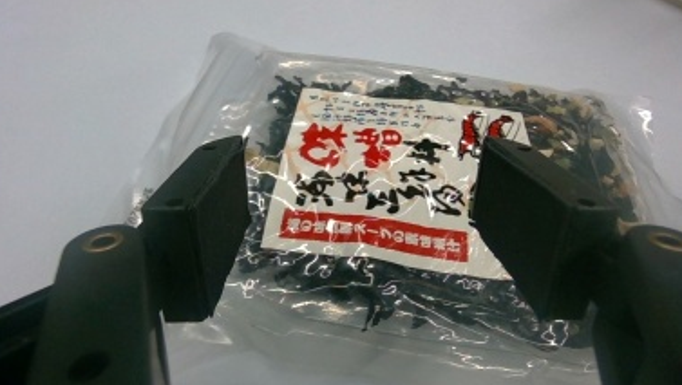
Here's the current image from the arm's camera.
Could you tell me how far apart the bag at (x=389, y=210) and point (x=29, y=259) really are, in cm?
16.0

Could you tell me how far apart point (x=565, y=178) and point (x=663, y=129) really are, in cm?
23.1

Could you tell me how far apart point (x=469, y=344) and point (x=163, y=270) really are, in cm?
11.7

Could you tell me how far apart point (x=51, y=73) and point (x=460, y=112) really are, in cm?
25.0

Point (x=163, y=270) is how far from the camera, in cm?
7.7

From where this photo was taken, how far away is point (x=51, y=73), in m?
0.240

